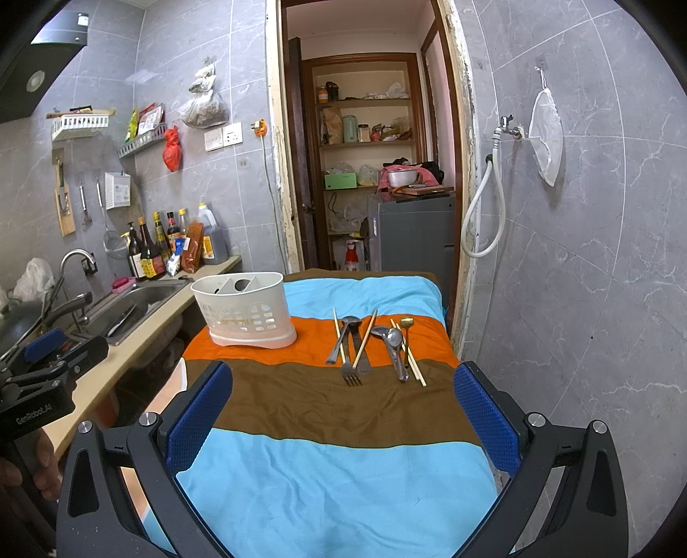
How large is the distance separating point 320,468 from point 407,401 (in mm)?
149

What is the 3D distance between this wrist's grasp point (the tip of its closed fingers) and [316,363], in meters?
0.318

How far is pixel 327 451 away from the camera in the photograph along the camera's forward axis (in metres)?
0.267

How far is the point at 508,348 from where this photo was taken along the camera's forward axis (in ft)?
2.761

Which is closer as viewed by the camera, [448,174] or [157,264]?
[157,264]

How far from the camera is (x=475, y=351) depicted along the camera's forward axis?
115.0cm

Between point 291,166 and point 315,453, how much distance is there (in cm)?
96.2

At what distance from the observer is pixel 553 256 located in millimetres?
552

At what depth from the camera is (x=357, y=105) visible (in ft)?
6.061

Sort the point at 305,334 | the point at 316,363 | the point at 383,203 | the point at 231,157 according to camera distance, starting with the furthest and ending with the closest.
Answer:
1. the point at 383,203
2. the point at 231,157
3. the point at 305,334
4. the point at 316,363

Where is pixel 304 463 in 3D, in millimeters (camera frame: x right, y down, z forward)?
(-41, 202, 252)

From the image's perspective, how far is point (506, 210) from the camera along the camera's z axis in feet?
2.662

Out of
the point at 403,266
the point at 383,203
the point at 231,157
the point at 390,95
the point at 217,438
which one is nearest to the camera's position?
the point at 217,438

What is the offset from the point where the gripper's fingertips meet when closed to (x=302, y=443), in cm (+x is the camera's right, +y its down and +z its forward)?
(-4.7, 15.5, 15.0)

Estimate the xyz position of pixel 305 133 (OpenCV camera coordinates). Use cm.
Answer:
(-22.3, -98.1, 147.6)

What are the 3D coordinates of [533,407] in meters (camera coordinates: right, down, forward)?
(0.622, 0.387, 0.611)

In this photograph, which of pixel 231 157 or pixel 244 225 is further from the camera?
pixel 244 225

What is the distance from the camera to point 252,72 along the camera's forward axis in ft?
2.365

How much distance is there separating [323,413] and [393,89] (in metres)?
2.300

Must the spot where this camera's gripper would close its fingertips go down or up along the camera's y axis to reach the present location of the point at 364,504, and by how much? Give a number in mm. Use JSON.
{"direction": "down", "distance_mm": 187}

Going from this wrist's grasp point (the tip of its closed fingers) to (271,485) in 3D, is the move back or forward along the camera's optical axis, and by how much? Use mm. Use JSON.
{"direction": "forward", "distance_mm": 94}

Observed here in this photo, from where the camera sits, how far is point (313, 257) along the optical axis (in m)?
1.715

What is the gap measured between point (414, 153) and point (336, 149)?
65.2cm

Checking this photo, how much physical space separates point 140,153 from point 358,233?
66.15 inches

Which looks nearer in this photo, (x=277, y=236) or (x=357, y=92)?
(x=277, y=236)

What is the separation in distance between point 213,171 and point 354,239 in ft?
4.549

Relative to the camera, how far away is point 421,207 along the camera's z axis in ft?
4.148
